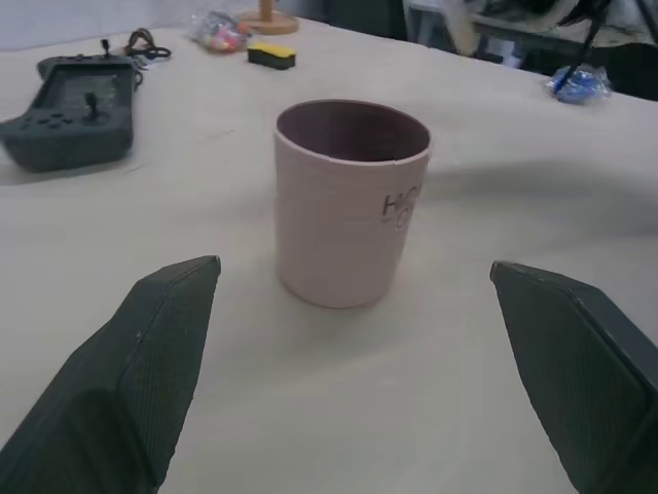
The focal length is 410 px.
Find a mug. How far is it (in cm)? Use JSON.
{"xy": [353, 201], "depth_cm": 18.3}
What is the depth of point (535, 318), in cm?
8.3
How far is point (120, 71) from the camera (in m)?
0.45
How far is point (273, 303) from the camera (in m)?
0.23
